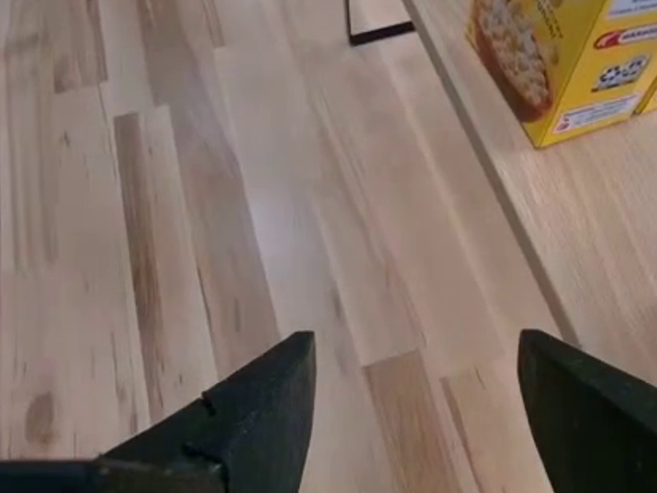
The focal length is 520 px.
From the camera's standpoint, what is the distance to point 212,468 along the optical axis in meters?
0.058

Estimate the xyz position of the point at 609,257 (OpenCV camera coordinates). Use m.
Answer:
(0.106, 0.004, 0.184)

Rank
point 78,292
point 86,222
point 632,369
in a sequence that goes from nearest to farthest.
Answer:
point 632,369, point 78,292, point 86,222

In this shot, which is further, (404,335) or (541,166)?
(404,335)

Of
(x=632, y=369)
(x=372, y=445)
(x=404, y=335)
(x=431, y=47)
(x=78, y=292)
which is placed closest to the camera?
(x=632, y=369)

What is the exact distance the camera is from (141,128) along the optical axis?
42.2 cm

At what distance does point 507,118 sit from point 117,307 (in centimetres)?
27.6

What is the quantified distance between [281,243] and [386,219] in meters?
0.076

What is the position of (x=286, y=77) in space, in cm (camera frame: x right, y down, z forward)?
(-3.4, -13.9, 43.3)

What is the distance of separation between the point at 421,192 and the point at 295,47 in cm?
17.7

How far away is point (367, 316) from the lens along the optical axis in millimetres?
337

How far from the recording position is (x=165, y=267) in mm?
367

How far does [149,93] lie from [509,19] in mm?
325

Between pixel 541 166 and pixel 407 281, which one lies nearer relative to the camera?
pixel 541 166

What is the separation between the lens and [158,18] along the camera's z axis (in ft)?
1.556

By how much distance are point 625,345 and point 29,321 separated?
0.356 meters

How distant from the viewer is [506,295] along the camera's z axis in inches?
13.15

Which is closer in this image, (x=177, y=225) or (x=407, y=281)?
(x=407, y=281)

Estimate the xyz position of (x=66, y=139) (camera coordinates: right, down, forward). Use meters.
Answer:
(-0.204, -0.083, 0.424)

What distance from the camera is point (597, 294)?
17.9cm

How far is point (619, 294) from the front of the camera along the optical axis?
178 millimetres

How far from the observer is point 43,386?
33.8 cm

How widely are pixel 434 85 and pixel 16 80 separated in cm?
34.7
